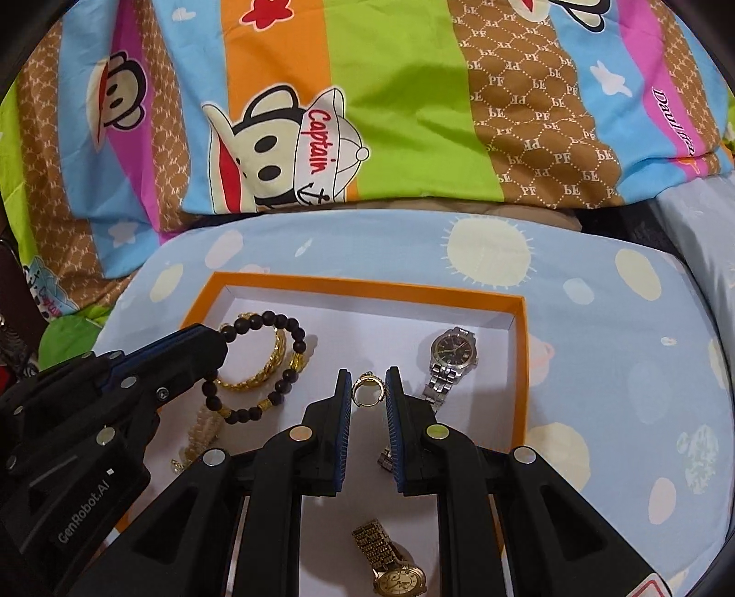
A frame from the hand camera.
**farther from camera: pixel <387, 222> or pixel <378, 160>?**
pixel <378, 160>

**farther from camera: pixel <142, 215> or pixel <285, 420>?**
pixel <142, 215>

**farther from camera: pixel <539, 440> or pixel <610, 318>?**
pixel <610, 318>

